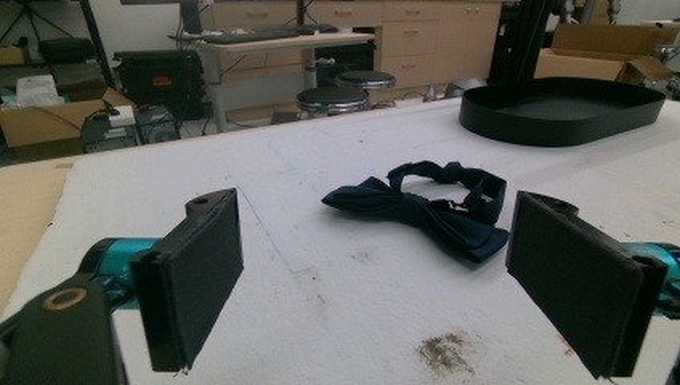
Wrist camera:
From the camera's viewpoint, the farther of pixel (x=348, y=24) and pixel (x=376, y=368) is pixel (x=348, y=24).
Pixel (x=404, y=79) lies at roughly 3.07 m from the camera.
Of pixel (x=437, y=273) and pixel (x=127, y=74), the lower depth value goes to pixel (x=437, y=273).
The depth gap between pixel (x=647, y=36) and the farther pixel (x=448, y=60) is 1.40 m.
